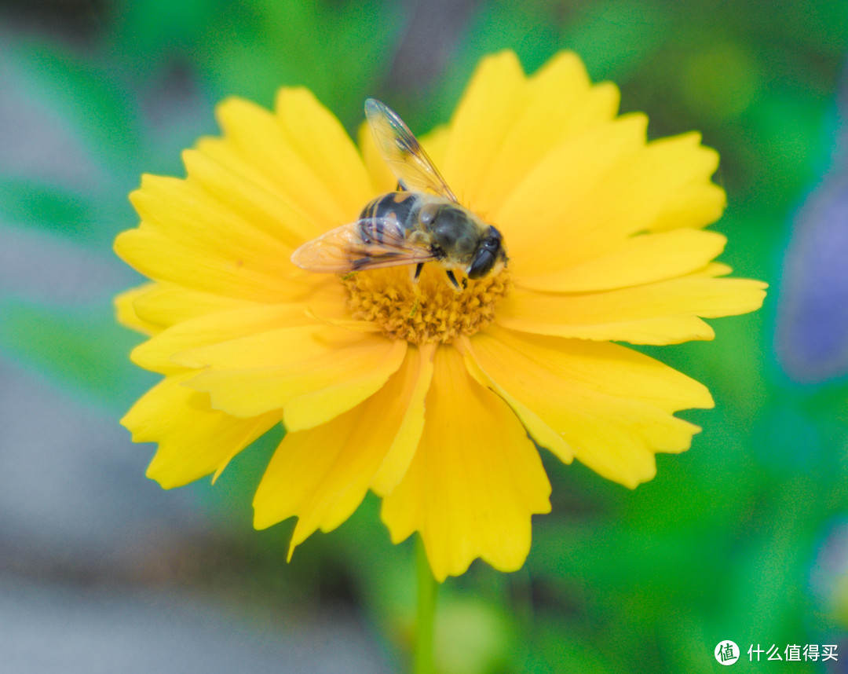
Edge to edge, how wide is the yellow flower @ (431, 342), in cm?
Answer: ~5.2 cm.
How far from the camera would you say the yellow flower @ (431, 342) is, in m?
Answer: ~0.093 m.
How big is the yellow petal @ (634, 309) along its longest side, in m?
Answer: ~0.022 m.
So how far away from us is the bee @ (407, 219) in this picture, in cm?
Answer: ~9.4 cm.
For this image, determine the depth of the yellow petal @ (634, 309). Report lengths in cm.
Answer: ~9.3 cm.
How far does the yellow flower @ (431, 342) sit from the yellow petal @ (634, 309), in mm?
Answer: ~17 mm.
